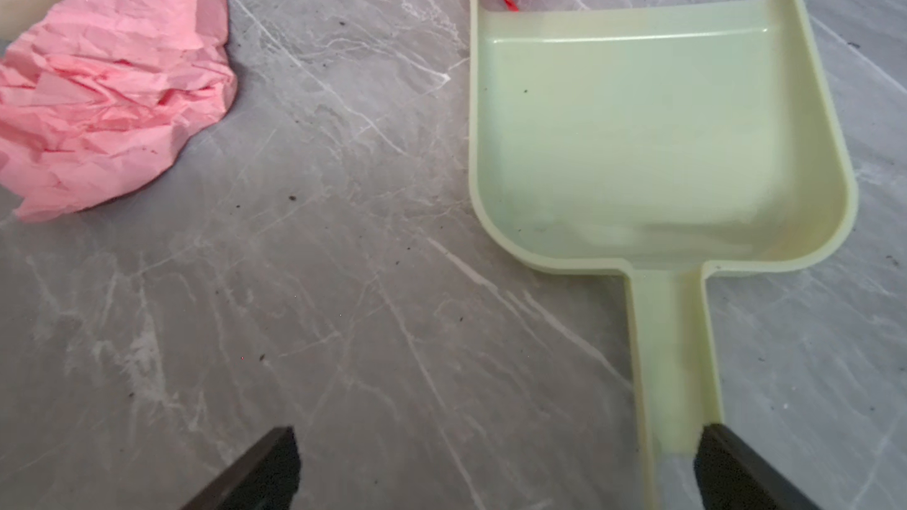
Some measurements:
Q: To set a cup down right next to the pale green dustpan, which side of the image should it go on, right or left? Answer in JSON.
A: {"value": "right"}
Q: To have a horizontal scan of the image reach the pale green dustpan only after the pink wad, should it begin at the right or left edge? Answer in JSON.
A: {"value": "left"}
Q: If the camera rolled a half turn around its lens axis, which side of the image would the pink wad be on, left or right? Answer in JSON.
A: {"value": "right"}
